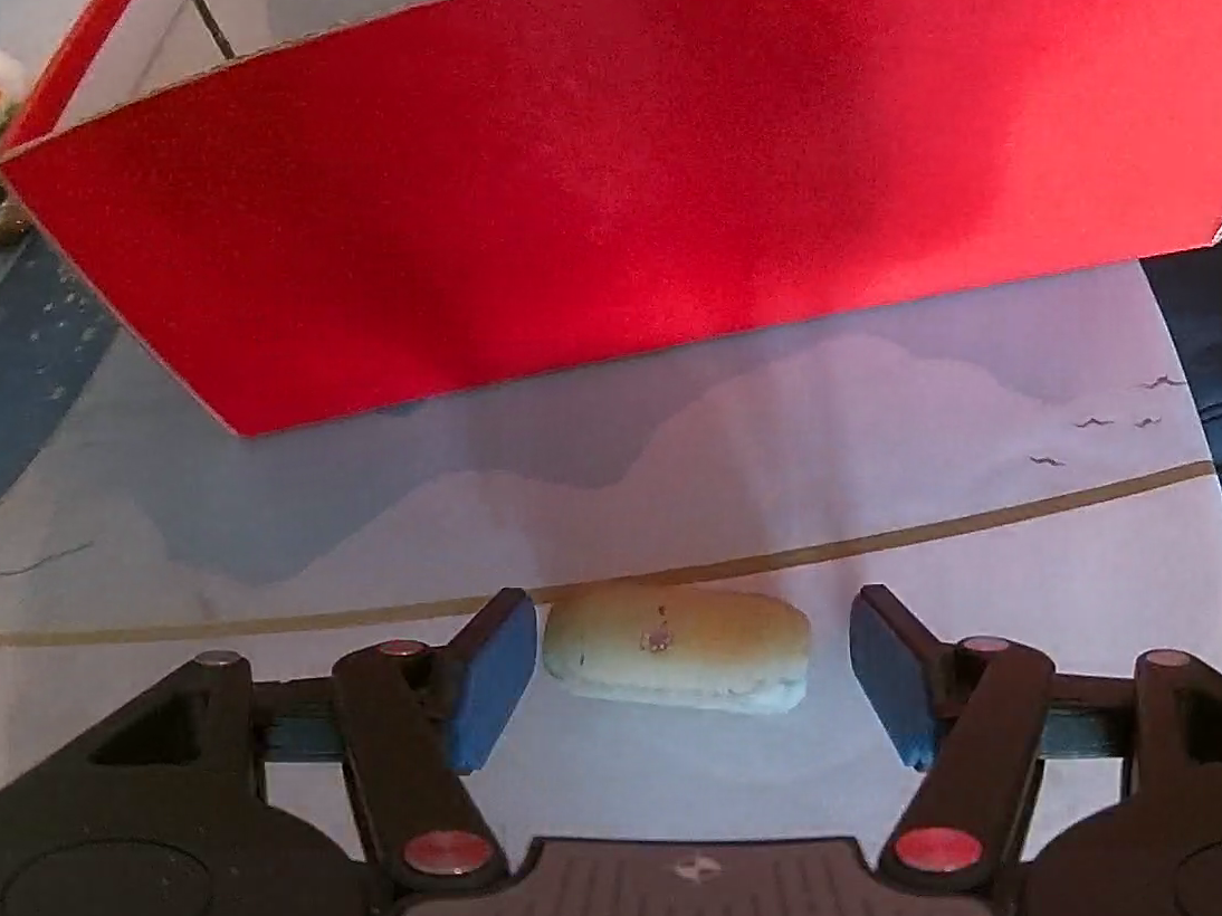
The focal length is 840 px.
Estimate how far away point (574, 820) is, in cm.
15.2
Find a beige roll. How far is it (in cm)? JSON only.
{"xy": [619, 641], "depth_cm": 15.7}
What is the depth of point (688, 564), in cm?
17.7
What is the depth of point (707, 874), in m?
0.054
